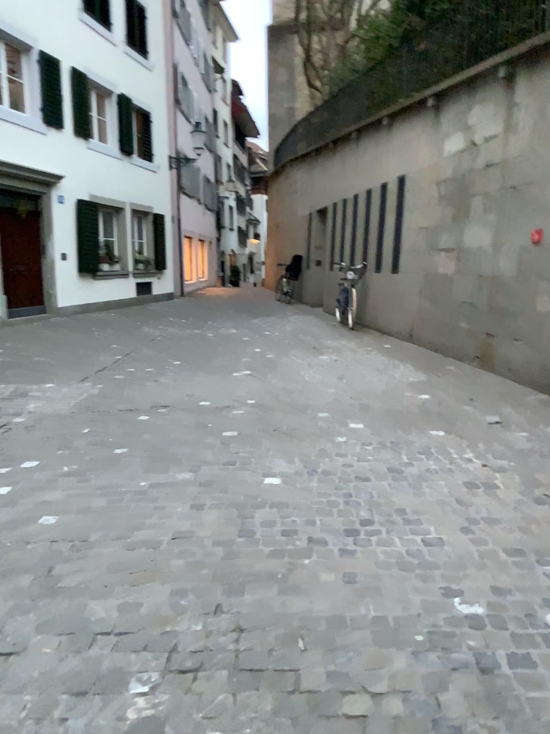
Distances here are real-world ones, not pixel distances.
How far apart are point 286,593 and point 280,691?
51cm

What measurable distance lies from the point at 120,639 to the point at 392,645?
92 centimetres

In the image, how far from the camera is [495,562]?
2.46 m

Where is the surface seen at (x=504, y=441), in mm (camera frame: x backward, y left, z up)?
(-3871, -1479, -530)

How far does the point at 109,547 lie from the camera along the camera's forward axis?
272 cm

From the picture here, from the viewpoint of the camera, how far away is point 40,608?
7.49 ft

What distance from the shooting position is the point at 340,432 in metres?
4.23

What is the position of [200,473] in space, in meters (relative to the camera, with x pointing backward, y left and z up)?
(-3.59, 0.44, -0.68)

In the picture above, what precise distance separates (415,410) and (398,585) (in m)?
2.47

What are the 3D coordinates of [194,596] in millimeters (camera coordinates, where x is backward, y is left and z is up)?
(-2305, 302, -907)

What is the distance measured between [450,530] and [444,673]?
97 cm

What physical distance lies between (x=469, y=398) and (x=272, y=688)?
11.6ft

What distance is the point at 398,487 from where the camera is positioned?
10.7 feet

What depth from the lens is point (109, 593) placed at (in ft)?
7.72

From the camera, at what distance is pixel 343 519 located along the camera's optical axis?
2.92 metres

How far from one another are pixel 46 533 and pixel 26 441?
159 centimetres

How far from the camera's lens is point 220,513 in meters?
3.04

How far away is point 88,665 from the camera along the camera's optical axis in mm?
1944
